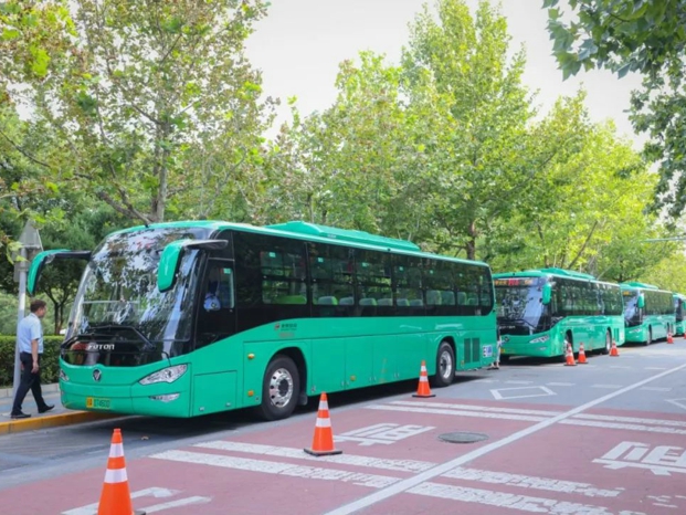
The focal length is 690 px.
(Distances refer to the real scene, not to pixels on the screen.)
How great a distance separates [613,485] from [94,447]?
20.8ft

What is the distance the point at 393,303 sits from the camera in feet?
47.2

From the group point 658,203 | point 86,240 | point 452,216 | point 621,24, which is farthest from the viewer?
point 452,216

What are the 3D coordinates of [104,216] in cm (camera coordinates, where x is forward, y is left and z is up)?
(2363, 816, 142)

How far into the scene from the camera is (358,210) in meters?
22.7

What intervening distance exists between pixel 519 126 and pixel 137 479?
24.7 m

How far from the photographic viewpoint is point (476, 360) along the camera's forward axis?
17840 millimetres

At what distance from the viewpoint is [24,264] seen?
11580mm

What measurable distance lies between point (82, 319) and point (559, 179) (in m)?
22.7

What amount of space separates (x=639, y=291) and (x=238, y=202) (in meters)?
24.4

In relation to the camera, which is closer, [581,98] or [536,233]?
[581,98]

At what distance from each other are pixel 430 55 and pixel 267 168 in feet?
49.9

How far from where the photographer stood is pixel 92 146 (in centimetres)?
1487

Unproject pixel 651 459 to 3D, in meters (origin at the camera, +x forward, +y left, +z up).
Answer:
(7.96, -3.58, -2.34)

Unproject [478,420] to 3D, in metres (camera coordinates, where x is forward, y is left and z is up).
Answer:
(10.72, -2.12, -2.54)

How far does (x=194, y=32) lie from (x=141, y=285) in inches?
307

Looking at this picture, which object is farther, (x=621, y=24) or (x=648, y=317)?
(x=648, y=317)

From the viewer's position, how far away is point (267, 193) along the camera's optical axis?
2029cm

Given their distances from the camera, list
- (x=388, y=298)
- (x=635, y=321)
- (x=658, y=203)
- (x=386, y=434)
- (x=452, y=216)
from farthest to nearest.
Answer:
(x=635, y=321) > (x=452, y=216) > (x=658, y=203) > (x=388, y=298) > (x=386, y=434)

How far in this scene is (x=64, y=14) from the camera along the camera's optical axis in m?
11.5

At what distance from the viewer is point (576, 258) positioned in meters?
40.7

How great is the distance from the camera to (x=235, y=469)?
7403 millimetres

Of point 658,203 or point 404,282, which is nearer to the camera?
point 404,282
